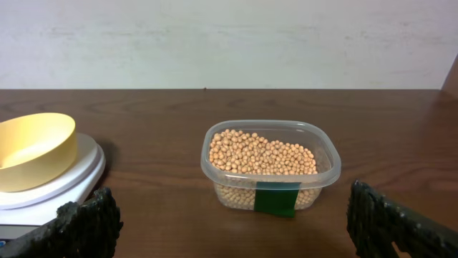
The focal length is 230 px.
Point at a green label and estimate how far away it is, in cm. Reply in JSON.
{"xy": [274, 201], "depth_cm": 26.7}
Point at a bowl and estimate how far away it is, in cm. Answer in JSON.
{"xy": [24, 131], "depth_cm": 32.0}
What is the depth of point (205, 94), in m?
0.592
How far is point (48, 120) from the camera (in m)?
0.326
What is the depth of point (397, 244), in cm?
6.2
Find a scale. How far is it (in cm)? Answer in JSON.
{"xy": [29, 206], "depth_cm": 26.7}
